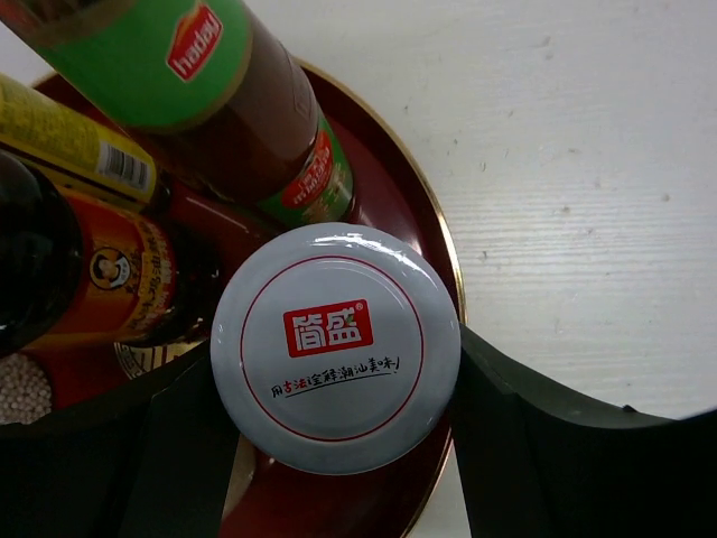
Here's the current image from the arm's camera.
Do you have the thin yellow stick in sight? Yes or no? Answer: no
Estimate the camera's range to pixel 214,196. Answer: 0.142 m
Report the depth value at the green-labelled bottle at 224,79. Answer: 0.097 m
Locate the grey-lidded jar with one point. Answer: 335,336
